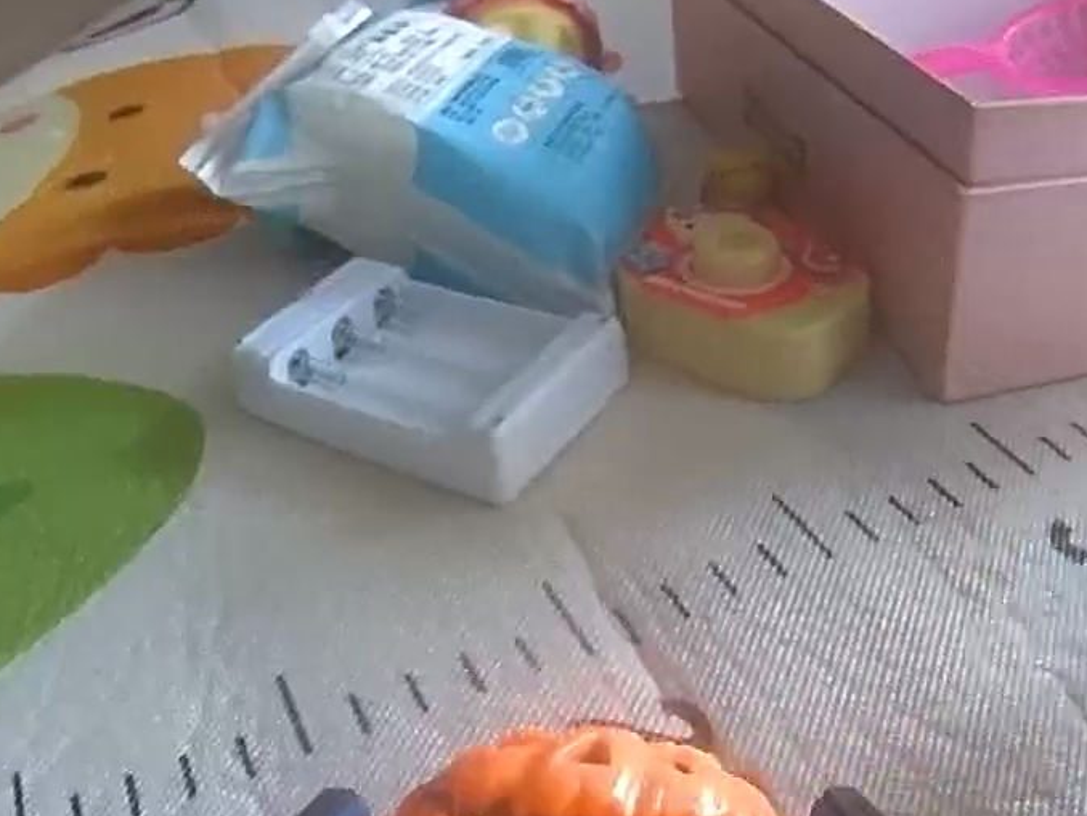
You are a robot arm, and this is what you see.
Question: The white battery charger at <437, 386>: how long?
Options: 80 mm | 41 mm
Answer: 80 mm

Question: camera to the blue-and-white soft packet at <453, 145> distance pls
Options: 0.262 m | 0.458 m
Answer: 0.262 m

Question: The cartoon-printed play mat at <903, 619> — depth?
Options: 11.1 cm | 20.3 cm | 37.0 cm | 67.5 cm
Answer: 20.3 cm

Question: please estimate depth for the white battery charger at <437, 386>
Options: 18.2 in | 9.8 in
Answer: 9.8 in

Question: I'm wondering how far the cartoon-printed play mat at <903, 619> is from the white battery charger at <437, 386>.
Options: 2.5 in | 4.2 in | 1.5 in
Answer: 4.2 in

